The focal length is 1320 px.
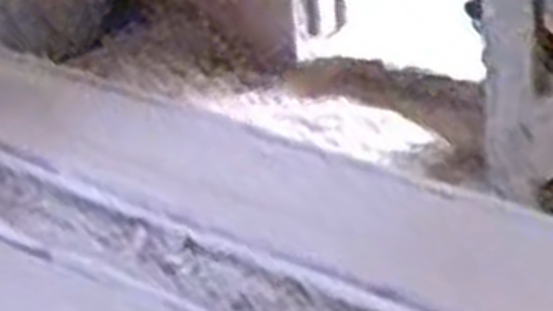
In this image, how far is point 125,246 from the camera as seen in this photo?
36.22 inches

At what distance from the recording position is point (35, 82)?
111.6 cm

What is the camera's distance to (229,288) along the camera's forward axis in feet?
2.803

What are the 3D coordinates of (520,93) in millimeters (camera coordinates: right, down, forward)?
(324, -83, 1786)

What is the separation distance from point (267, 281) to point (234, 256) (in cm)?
2.6

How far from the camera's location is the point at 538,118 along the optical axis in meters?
1.781

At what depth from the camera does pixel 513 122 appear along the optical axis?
1.793m

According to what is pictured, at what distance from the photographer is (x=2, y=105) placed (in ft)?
3.624

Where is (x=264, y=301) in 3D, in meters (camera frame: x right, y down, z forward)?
(-0.008, 0.093, 0.848)

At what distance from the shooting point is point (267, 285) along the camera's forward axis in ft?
2.776

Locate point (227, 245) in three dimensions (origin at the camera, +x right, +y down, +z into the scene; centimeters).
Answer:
(-3.2, 5.8, 85.5)

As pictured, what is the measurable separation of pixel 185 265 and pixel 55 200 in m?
0.156

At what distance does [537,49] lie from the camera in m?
1.756

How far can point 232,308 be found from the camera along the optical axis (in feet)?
2.807
